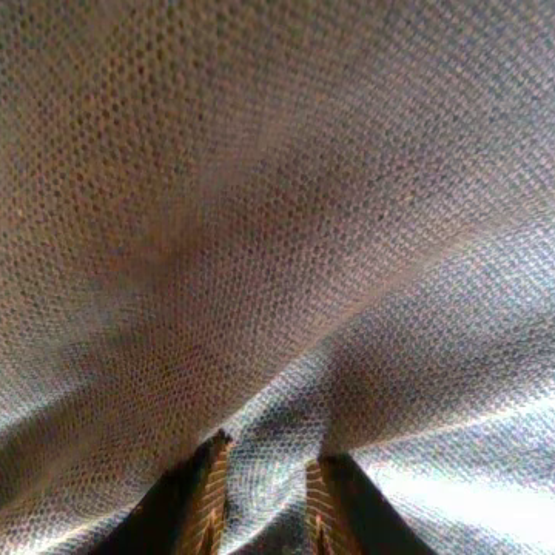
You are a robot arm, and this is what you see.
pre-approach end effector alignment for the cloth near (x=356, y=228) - Right 1.4 centimetres, up 4.7 centimetres
